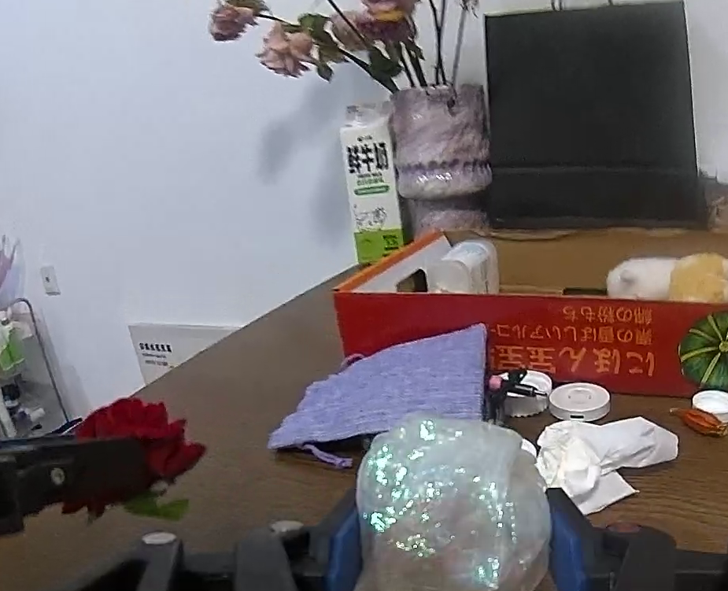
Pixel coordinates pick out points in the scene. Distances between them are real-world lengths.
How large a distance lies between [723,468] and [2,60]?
195.5 centimetres

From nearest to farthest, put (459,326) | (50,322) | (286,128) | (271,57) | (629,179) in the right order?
(459,326) → (629,179) → (271,57) → (286,128) → (50,322)

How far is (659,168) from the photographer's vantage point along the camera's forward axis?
1.972ft

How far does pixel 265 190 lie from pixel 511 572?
3.308 feet

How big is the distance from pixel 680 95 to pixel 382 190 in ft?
1.381

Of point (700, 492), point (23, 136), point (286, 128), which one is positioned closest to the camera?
point (700, 492)

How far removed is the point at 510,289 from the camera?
61.5cm

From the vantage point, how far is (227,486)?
13.82 inches

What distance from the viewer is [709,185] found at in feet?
1.910

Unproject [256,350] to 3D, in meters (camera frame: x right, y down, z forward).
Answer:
(-0.108, 0.053, 0.582)

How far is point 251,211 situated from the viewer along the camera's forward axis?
3.581 feet

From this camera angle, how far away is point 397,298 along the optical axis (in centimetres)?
42.9

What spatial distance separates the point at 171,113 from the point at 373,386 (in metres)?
0.956

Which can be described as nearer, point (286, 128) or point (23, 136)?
point (286, 128)

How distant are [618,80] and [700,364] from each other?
1.318 ft

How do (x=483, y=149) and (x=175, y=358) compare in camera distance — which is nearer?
(x=483, y=149)

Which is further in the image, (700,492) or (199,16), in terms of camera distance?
(199,16)

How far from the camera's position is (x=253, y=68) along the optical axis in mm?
997

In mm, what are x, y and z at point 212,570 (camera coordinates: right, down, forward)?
(-26, 44, 86)

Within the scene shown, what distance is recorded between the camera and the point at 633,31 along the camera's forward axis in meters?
0.569

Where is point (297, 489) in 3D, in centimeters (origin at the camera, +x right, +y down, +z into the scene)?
(-4.2, 11.3, 33.5)

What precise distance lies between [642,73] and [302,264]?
2.189 feet

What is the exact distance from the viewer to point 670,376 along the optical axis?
0.347 metres
